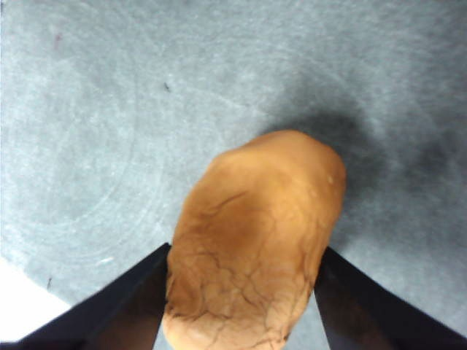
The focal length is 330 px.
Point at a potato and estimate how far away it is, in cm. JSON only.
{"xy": [260, 214], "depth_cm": 9.4}
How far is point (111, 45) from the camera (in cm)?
15.7
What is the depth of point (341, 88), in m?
0.12
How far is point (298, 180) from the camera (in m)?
0.10
